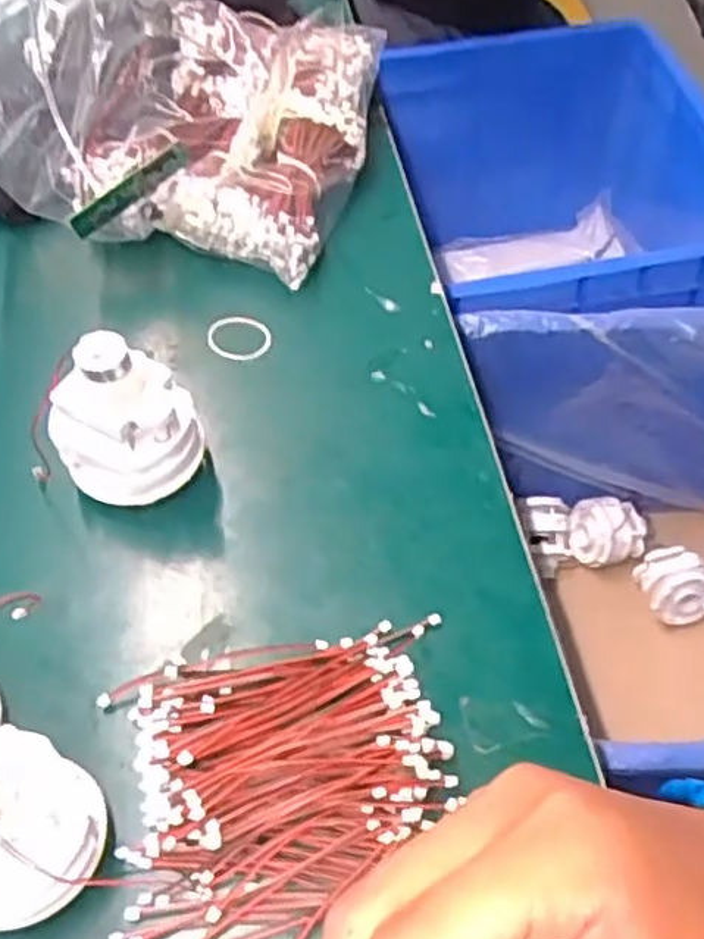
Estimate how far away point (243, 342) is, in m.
0.548
